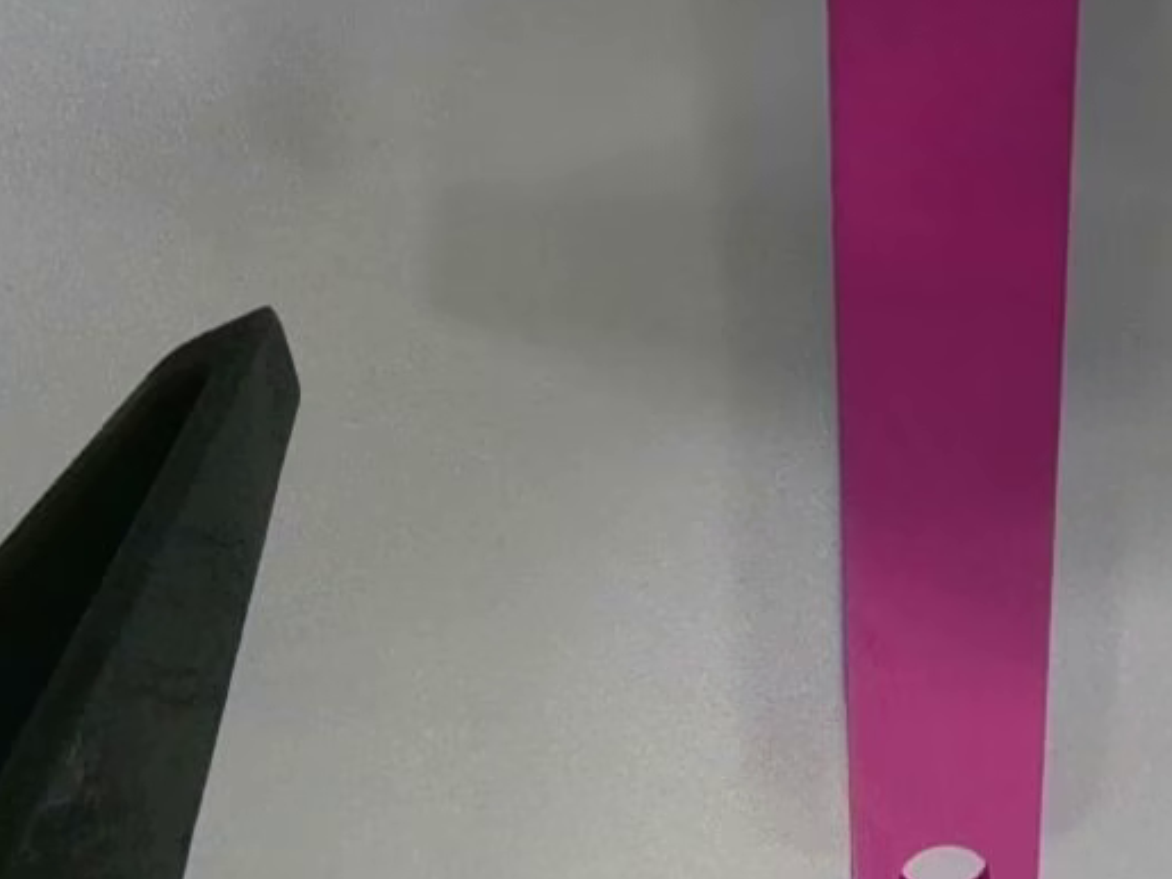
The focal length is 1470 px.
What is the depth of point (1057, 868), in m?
0.169
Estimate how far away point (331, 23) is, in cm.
12.8
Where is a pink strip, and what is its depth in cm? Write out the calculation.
Location: (954, 292)
Edge pixels: (834, 277), (1066, 277)
Size in the image = 1066 - 834 = 232 px
Actual size ≈ 2.0 cm
Depth = focal length · actual size / size in the image = 1470 · 2.0 / 232 = 12.7 cm
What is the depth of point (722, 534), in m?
0.150
